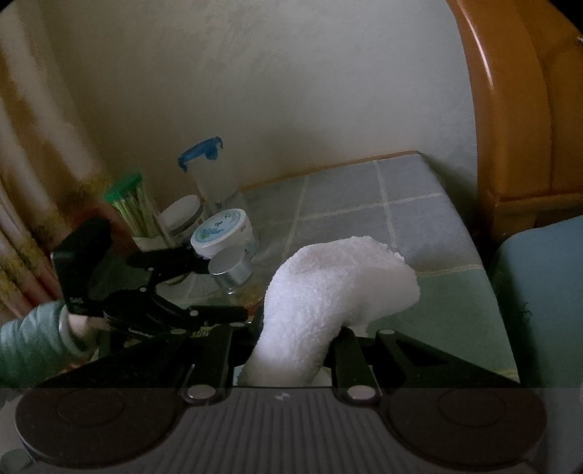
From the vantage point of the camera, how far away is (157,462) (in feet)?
0.106

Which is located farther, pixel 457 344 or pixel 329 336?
pixel 457 344

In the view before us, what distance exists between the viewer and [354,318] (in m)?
0.101

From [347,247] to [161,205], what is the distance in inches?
27.13

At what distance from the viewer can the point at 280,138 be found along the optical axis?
0.544 m

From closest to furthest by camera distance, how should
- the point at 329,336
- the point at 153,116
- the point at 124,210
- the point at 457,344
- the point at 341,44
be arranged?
the point at 329,336
the point at 457,344
the point at 124,210
the point at 341,44
the point at 153,116

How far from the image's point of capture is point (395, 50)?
379mm

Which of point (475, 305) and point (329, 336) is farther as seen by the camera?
point (475, 305)

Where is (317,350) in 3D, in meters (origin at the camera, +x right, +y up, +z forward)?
(0.012, -0.033, 0.087)

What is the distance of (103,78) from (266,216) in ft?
1.858

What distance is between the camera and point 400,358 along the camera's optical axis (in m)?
0.070

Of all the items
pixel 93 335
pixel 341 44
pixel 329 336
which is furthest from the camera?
pixel 341 44

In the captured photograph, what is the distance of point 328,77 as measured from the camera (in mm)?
446

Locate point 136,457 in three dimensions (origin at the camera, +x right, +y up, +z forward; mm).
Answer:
(-25, -35, 32)

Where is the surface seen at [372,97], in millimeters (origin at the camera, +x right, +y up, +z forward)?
(175, 303, 453)

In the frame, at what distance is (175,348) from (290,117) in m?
0.537

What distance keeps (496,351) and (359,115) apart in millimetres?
478

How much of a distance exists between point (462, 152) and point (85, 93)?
0.945 m

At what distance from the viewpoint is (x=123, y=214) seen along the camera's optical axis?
0.345 metres

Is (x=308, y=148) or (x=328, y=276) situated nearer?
(x=328, y=276)

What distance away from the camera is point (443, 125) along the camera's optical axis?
0.445 m

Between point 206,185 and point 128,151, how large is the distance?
0.360 m

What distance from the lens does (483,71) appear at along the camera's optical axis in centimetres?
24.2
